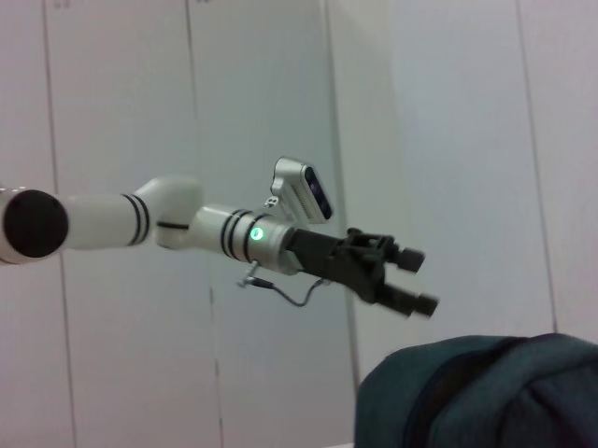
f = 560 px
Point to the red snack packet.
This image doesn't seem to have a red snack packet in it.
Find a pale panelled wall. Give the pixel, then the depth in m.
(448, 140), 0.94 m
